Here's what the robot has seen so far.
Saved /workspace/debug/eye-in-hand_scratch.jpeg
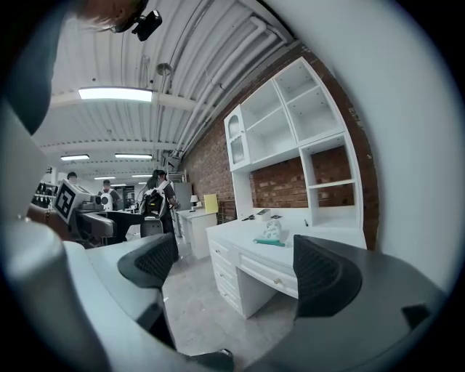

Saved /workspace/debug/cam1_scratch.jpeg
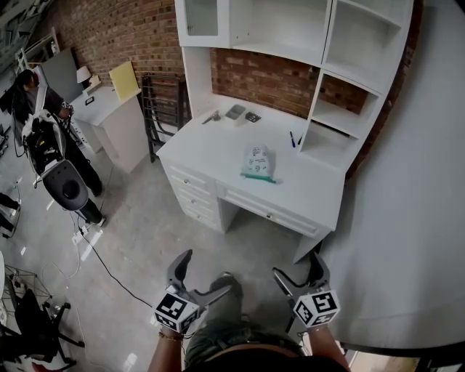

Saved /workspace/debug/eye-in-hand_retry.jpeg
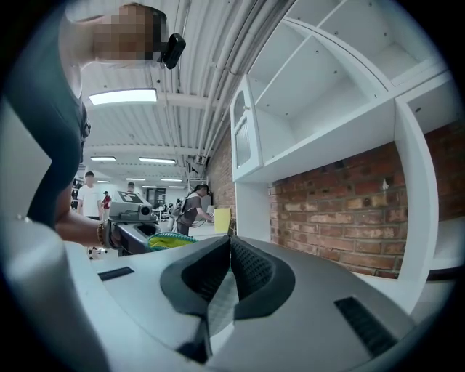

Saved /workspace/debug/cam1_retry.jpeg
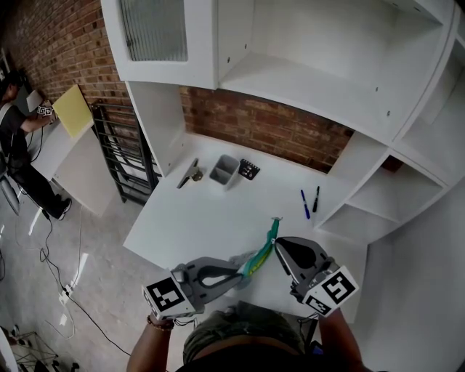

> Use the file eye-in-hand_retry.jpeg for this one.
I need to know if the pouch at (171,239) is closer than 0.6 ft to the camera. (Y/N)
Y
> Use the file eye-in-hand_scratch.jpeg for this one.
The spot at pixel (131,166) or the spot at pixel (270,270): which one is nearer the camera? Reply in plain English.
The spot at pixel (270,270).
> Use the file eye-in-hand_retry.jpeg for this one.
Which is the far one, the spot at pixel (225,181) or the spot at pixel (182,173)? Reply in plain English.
The spot at pixel (182,173) lies farther out.
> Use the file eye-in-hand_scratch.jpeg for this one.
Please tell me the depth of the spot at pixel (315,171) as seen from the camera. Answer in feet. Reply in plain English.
I'd say 2.5 ft.
